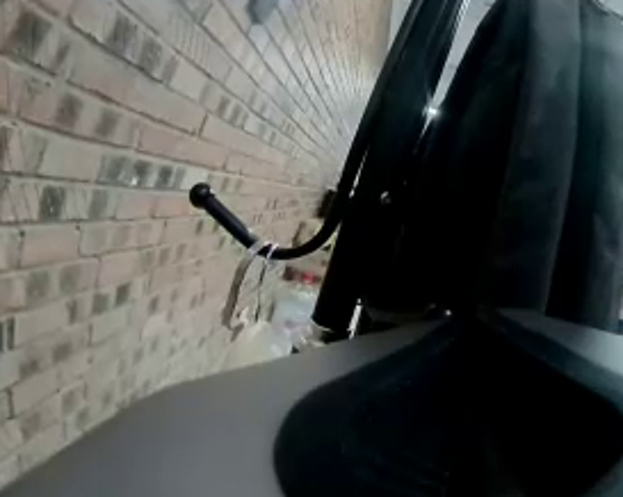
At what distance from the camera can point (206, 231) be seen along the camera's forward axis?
3.271ft

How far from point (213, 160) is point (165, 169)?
0.182 m

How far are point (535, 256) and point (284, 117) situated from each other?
3.760 feet

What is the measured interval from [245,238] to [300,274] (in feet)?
7.131

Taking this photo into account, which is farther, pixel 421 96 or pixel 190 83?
pixel 190 83

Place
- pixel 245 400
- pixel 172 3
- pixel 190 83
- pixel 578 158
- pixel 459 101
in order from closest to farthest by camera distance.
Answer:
pixel 245 400 < pixel 578 158 < pixel 459 101 < pixel 172 3 < pixel 190 83

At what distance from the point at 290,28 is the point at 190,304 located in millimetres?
817

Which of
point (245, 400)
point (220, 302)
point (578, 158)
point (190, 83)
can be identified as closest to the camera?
point (245, 400)

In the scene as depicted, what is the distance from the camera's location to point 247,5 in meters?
0.636

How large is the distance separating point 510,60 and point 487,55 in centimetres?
2.3

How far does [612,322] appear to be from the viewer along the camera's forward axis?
0.126m

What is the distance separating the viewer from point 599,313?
12.5 cm

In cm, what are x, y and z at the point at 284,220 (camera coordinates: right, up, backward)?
(-13.4, 13.6, -177.6)

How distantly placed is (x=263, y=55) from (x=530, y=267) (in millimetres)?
870

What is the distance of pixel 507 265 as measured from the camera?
0.447ft

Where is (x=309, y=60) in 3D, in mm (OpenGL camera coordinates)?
(-45, 633, -1116)

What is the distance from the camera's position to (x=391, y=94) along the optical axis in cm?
24.8

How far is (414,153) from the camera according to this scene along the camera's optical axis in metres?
0.246

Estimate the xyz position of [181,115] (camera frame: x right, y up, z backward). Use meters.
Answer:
(-0.256, 0.233, -0.654)

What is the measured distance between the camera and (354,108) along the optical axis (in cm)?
235.4

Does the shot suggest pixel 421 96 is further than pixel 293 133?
No

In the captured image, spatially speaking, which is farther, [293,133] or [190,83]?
[293,133]

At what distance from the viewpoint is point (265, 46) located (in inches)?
31.72
